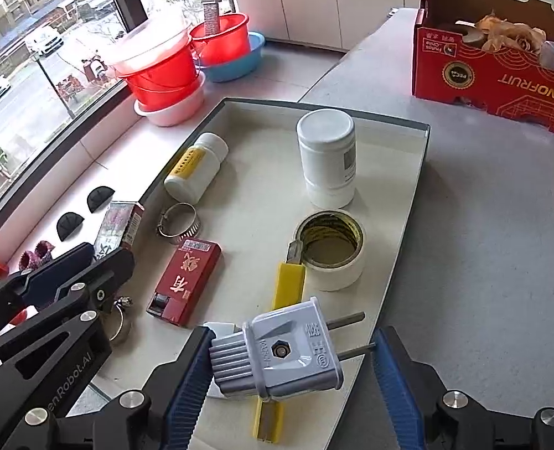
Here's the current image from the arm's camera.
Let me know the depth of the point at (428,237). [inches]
That's 9.3in.
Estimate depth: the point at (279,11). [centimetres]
Maybe 135.5cm.
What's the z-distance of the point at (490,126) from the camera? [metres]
I'd estimate 0.294m.
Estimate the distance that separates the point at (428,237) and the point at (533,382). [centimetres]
I'd say 13.3cm.
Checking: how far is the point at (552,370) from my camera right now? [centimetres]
I'd estimate 15.8cm.
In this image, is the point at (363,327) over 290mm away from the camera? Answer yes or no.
no
